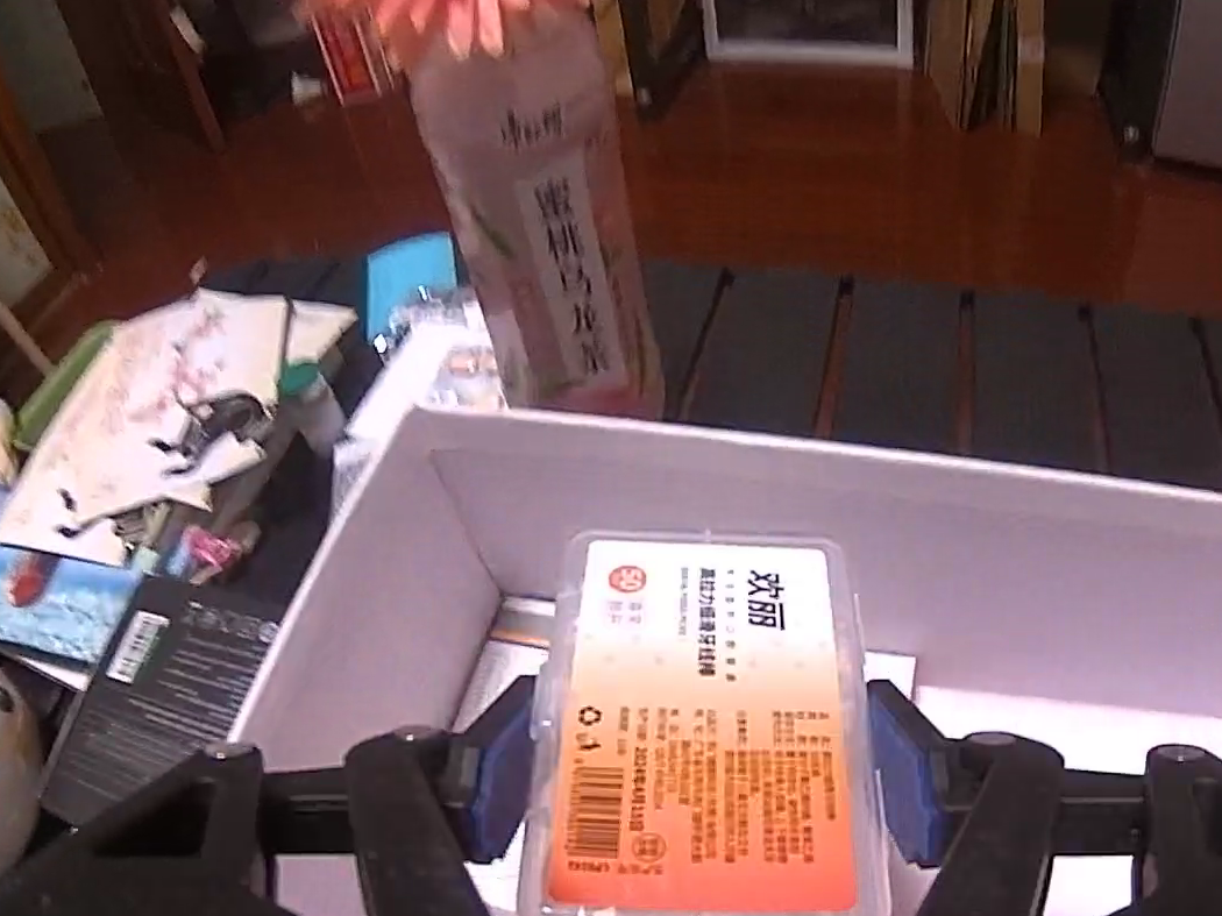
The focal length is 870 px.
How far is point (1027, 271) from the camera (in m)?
1.23
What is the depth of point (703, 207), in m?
1.40
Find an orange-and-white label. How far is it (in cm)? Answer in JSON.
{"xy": [701, 765], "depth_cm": 11.9}
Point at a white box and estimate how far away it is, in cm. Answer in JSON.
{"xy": [1102, 617], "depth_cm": 21.7}
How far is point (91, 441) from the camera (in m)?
0.34
